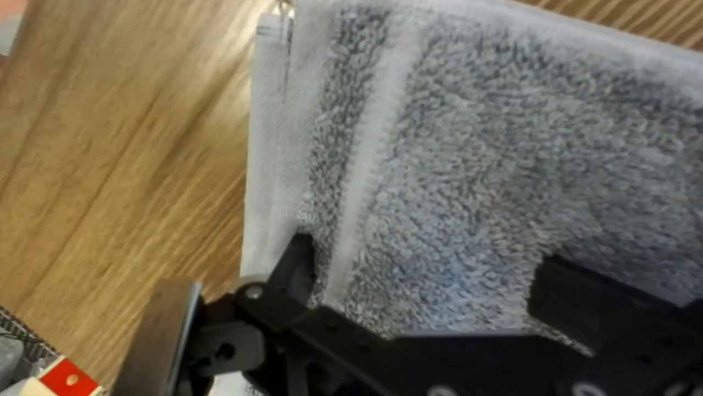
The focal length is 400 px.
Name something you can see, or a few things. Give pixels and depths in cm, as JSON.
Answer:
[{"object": "towel", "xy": [522, 137], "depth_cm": 12.9}]

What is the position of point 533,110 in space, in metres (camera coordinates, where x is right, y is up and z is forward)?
(0.056, 0.028, 0.126)

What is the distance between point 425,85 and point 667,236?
0.297ft

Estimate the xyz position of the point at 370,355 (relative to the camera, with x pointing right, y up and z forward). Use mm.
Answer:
(4, -32, 84)

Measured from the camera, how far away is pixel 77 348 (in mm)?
235

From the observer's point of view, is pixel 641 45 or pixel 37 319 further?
pixel 37 319

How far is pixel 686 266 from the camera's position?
12.9 centimetres

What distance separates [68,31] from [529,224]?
0.653 ft

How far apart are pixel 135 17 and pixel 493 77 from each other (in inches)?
5.51

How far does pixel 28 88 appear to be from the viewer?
18.3 cm

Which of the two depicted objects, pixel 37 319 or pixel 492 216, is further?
pixel 37 319

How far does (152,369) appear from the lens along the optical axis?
0.082m

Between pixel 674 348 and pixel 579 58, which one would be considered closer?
pixel 674 348

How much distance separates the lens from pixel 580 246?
135mm

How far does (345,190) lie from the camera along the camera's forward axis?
14.8 centimetres

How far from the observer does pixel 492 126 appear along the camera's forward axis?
130mm

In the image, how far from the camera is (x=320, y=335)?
90mm

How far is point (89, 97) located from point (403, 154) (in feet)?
0.467
